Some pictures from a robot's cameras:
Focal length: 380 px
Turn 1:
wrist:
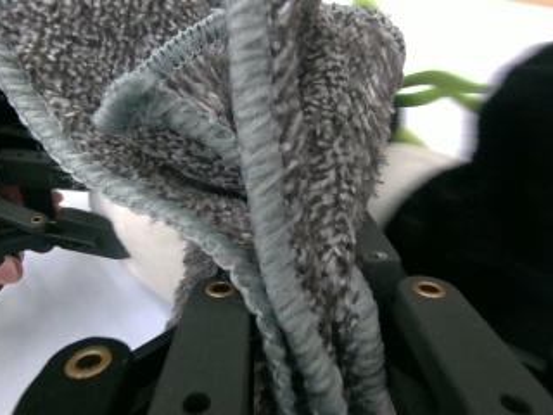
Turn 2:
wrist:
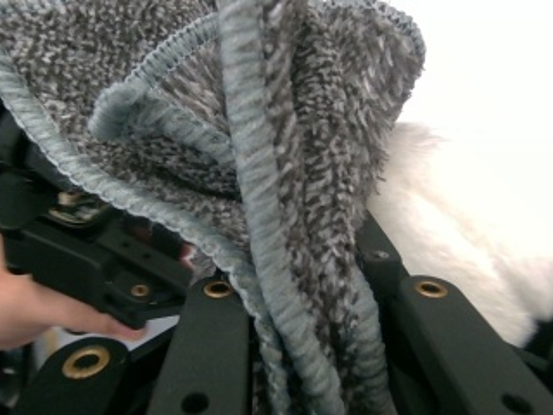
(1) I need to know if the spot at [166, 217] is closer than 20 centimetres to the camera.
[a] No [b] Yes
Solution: b
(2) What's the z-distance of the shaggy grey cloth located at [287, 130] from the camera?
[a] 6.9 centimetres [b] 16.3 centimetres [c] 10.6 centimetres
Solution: a
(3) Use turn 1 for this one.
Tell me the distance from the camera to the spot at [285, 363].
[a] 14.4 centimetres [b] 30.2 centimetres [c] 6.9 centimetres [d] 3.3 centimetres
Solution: c
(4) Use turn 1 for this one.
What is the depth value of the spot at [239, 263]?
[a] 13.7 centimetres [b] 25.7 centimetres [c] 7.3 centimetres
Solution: c
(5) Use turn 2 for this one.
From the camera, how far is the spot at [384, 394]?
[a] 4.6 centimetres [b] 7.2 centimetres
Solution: b
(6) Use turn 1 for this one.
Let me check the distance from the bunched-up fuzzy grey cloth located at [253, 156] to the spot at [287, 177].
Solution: 0.7 centimetres
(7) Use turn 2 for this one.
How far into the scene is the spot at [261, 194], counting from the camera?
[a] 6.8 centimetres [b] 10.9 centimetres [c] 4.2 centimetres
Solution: a
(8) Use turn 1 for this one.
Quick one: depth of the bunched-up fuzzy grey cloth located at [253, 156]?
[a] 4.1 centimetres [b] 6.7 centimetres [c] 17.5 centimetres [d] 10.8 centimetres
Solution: b
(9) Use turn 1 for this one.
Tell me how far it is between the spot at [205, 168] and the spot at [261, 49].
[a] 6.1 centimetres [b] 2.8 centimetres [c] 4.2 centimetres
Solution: b
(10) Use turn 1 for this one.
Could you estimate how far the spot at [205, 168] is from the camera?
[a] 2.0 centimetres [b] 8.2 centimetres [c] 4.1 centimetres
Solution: b
